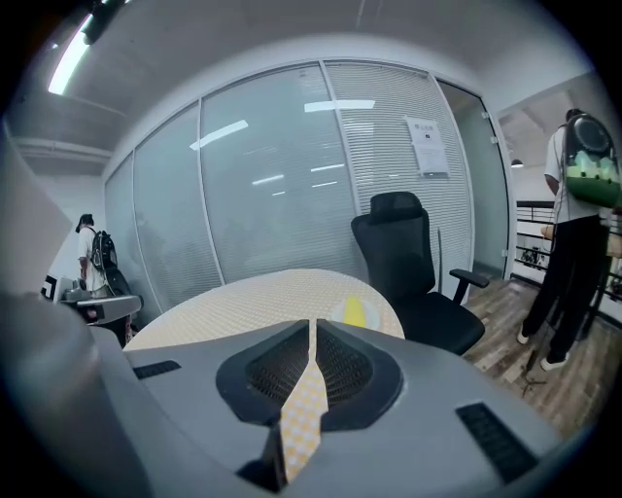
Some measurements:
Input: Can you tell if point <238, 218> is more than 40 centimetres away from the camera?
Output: yes
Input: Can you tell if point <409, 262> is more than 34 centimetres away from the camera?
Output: yes
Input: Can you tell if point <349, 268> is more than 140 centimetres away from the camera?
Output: no
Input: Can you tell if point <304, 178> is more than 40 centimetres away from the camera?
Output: yes
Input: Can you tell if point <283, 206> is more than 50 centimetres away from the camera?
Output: yes
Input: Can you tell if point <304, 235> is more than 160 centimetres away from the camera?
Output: no
